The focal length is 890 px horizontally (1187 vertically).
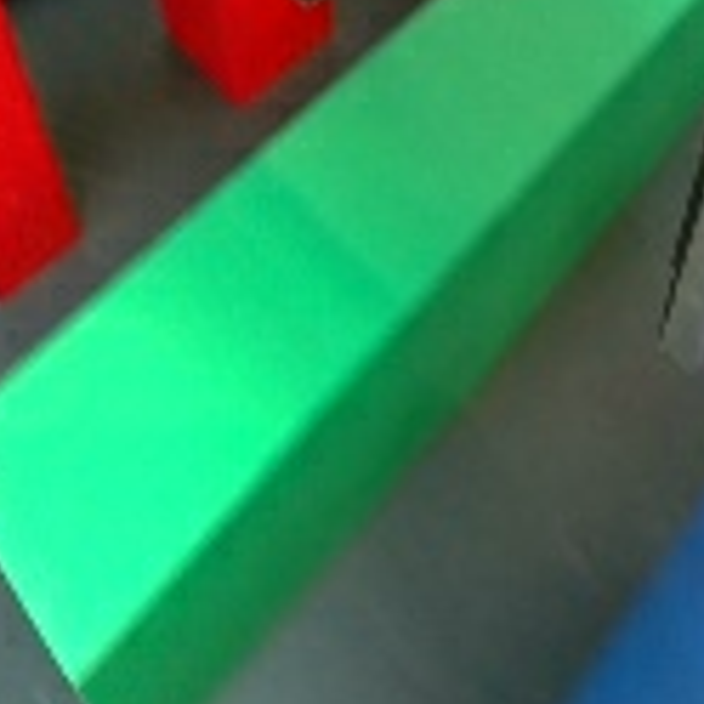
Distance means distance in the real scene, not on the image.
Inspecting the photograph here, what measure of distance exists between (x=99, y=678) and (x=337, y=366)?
0.151 feet

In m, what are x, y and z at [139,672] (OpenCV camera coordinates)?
(-0.030, 0.034, 0.131)

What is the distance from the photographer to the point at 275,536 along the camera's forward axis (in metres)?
0.144

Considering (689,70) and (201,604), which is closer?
(201,604)

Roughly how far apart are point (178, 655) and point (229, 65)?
4.31 inches

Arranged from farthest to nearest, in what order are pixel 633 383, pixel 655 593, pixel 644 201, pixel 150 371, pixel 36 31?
pixel 36 31, pixel 644 201, pixel 633 383, pixel 150 371, pixel 655 593

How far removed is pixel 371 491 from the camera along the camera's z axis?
16.4 cm

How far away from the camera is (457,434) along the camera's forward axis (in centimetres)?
17.4

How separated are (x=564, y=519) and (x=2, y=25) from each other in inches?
4.82

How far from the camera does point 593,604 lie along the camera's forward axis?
158 millimetres

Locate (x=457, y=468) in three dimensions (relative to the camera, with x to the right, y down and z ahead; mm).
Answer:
(21, 17, 171)

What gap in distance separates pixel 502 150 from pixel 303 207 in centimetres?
3.6

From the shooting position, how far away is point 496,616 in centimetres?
15.8

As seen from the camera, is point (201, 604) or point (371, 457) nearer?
point (201, 604)

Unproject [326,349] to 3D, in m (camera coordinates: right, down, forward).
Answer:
(-0.004, 0.000, 0.139)

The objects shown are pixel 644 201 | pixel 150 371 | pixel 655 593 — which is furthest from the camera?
pixel 644 201

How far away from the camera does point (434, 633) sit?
15.7cm

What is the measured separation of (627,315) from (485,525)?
4.9cm

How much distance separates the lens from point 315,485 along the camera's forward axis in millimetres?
145

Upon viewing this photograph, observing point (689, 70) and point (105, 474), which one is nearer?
point (105, 474)

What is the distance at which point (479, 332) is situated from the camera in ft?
0.548

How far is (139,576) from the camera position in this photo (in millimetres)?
125
